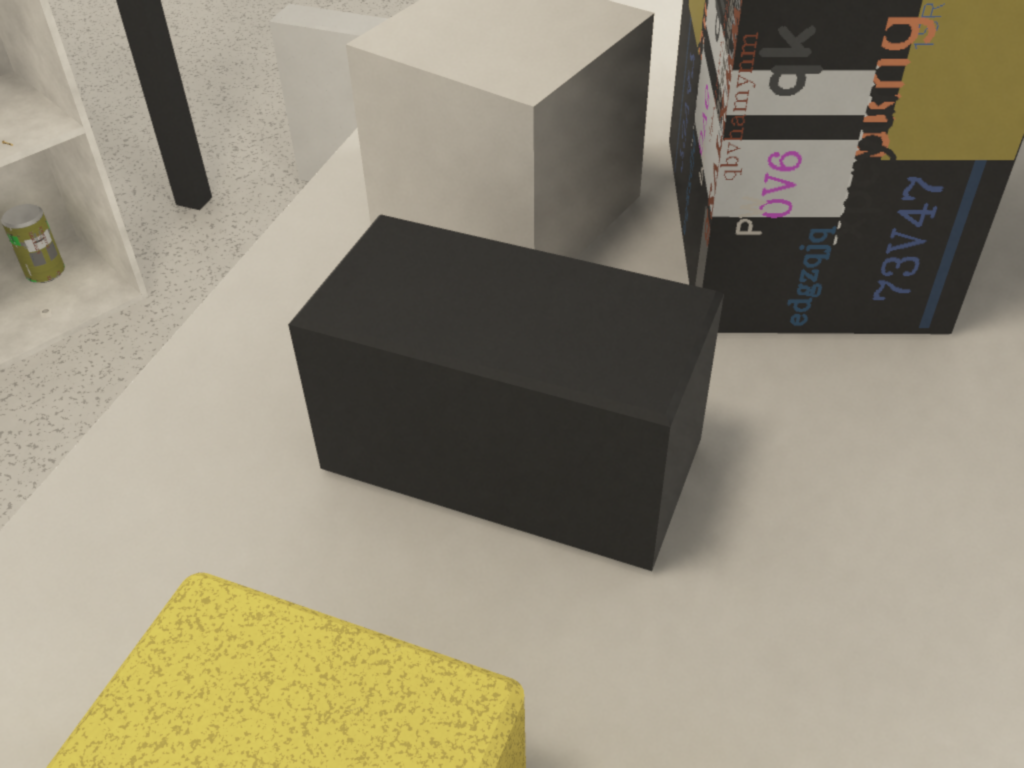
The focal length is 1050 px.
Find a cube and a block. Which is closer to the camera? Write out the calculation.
Cube: pixel (505, 117), depth ≈ 26.2 cm
Block: pixel (510, 383), depth ≈ 20.4 cm
Compare the depths: 20.4 < 26.2
Closer to the camera: block
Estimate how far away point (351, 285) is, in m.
0.225
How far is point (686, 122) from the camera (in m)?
0.308
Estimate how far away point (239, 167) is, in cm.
205.1
